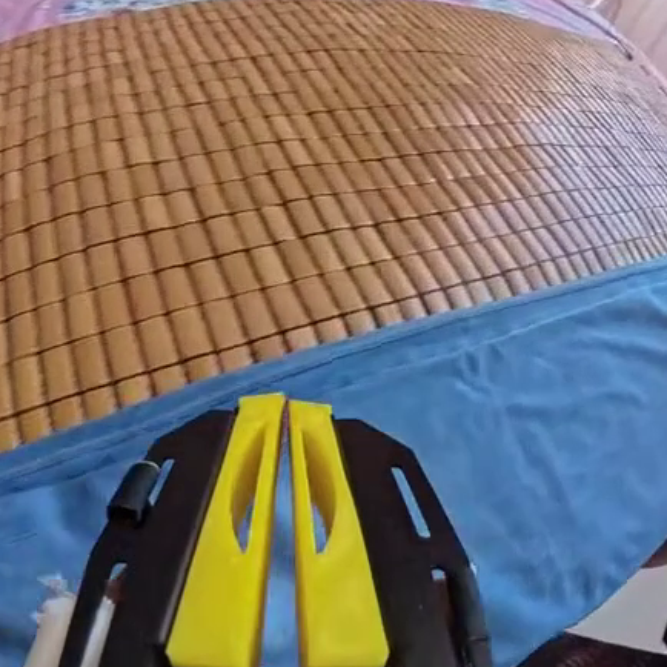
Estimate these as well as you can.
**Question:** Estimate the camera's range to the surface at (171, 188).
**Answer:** 15.1 inches

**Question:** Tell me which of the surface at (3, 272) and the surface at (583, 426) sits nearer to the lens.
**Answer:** the surface at (3, 272)

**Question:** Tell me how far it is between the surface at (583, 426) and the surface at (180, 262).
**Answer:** 15.2 inches

